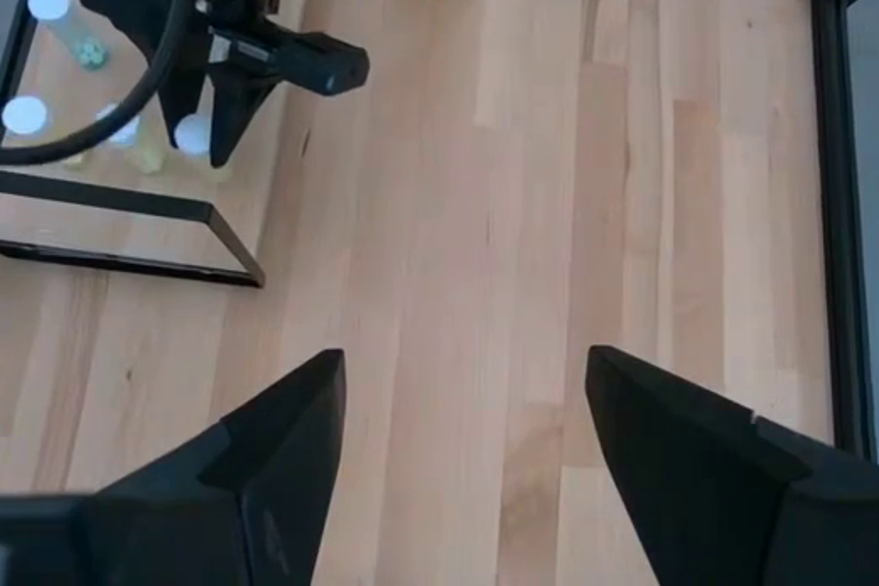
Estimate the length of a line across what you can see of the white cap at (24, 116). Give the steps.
Physical span: about 2.8 cm
Edge pixels: (2, 116), (48, 116)
Apparent span = 48 - 2 = 46 px
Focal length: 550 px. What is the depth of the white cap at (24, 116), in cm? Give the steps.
Depth = focal length * physical span / apparent span = 550 * 2.8 / 46 = 33.5 cm
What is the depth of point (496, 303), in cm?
46.6
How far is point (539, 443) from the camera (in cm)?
44.7
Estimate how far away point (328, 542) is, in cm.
41.7
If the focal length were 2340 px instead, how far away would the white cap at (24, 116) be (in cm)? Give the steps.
Depth = focal length * physical span / apparent span = 2340 * 2.8 / 46 = 142.4 cm
